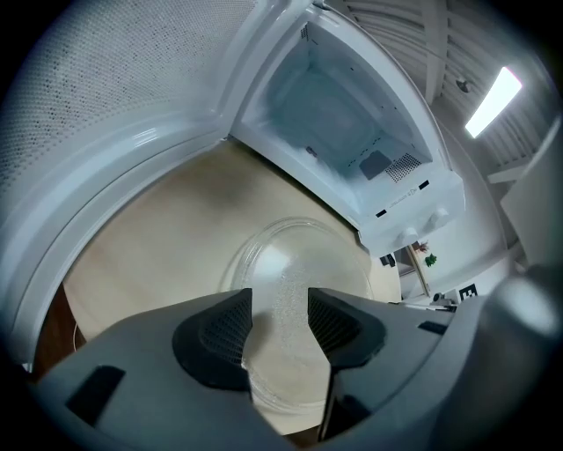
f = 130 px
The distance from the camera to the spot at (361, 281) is 22.6 cm.
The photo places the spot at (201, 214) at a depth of 12.8 cm.
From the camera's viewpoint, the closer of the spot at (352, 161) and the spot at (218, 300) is the spot at (218, 300).
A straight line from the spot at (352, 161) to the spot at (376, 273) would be 35.3 cm long.
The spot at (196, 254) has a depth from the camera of 10.8 cm.
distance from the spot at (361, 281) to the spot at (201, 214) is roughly 28.4 cm
